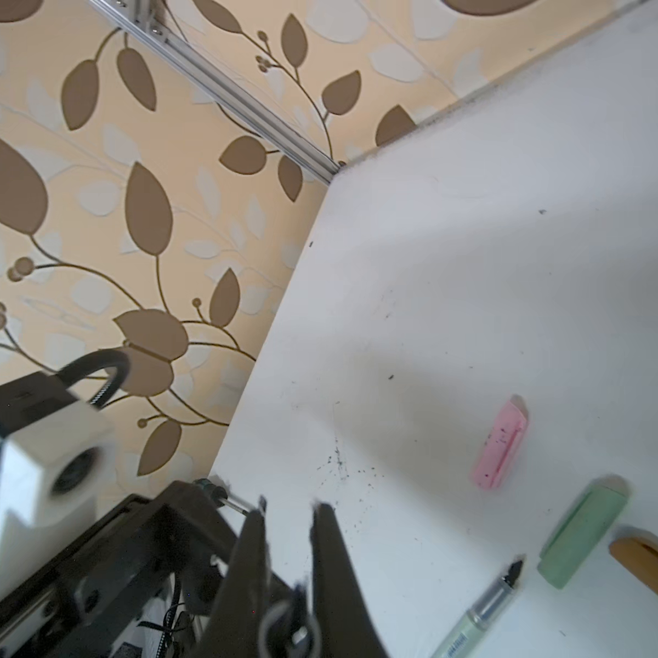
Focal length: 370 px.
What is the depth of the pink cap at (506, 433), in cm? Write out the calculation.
Physical size ≈ 6.3 cm
Endpoints: (482, 488), (521, 400)
Size in the image = √((521 - 482)² + (488 - 400)²) = 96 px
Distance from the camera = focal length · physical size / size in the image = 370 · 6.3 / 96 = 24.3 cm
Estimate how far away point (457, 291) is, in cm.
34.5
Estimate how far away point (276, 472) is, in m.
0.482
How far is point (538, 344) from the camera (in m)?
0.263
